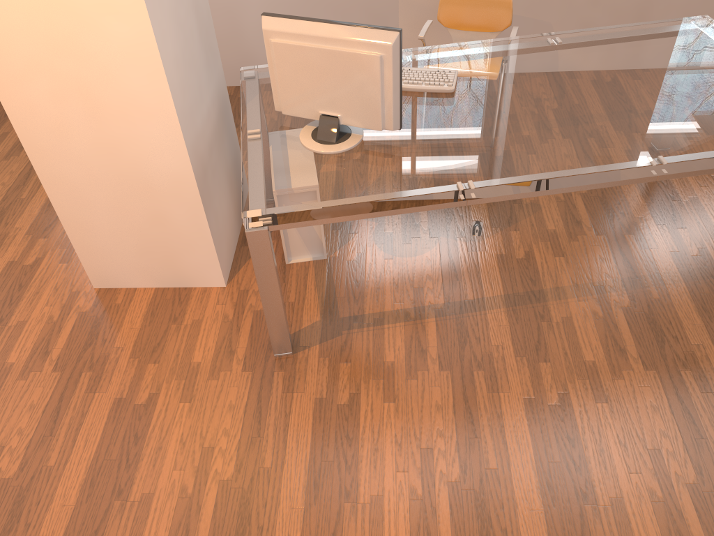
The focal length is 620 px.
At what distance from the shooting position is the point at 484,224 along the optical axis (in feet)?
10.1

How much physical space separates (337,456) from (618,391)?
3.59 feet

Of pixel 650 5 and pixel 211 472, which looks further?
pixel 650 5

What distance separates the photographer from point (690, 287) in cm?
272

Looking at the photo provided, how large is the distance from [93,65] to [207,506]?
1557 mm

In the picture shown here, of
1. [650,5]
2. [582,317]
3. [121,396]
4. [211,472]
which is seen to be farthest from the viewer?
[650,5]

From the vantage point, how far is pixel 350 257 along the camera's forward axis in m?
2.97

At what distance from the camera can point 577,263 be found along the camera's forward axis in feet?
9.40

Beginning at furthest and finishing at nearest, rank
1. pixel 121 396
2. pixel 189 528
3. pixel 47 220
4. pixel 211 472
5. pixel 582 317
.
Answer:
pixel 47 220
pixel 582 317
pixel 121 396
pixel 211 472
pixel 189 528

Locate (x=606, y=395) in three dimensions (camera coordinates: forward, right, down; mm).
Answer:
(2352, 948, 484)

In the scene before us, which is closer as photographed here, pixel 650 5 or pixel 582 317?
pixel 582 317

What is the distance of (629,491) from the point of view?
6.82 feet

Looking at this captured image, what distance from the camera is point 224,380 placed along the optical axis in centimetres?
249

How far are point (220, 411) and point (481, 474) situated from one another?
100 cm

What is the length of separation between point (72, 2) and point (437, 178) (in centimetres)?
131

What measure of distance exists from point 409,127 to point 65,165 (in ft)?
4.43

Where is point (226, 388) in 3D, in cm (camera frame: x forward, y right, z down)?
(246, -52, 48)

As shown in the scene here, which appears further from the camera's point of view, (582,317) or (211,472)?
(582,317)

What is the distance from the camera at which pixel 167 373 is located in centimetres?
253

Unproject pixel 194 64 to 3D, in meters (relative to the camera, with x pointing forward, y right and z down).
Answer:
(2.45, -0.64, -0.81)

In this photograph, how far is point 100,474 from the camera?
2.22 metres

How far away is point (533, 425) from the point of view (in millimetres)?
2278

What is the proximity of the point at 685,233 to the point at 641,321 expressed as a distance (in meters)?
0.66
